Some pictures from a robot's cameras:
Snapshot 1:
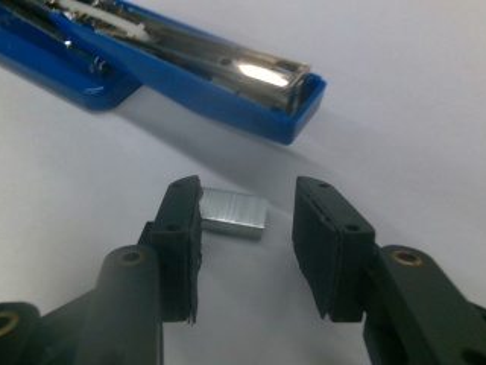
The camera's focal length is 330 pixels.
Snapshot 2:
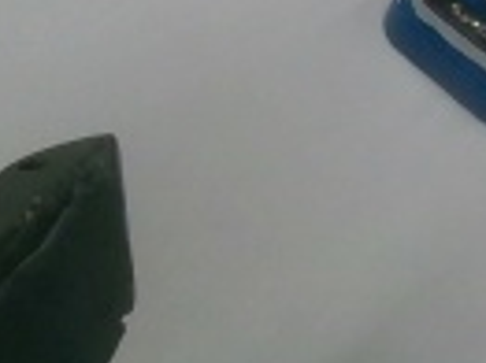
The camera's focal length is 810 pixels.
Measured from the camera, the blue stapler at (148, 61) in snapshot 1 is 11.5 cm away.
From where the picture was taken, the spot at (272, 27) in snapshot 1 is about 18.3 cm away.
